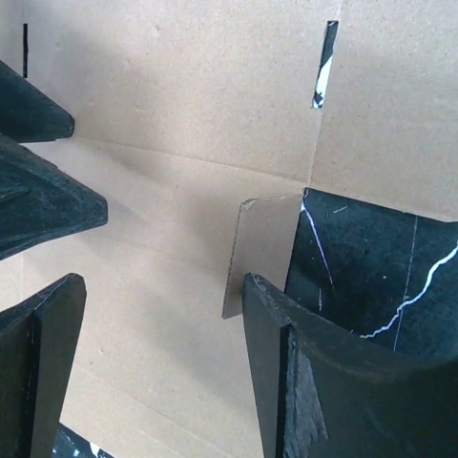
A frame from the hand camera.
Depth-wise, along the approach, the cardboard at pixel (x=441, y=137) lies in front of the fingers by 1 in.
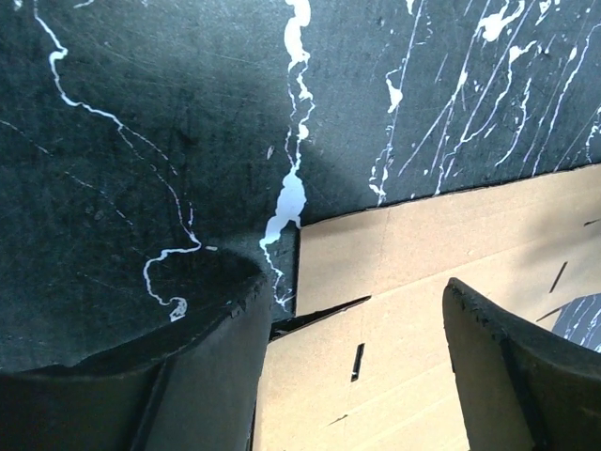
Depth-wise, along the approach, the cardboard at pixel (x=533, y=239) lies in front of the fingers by 3 in.
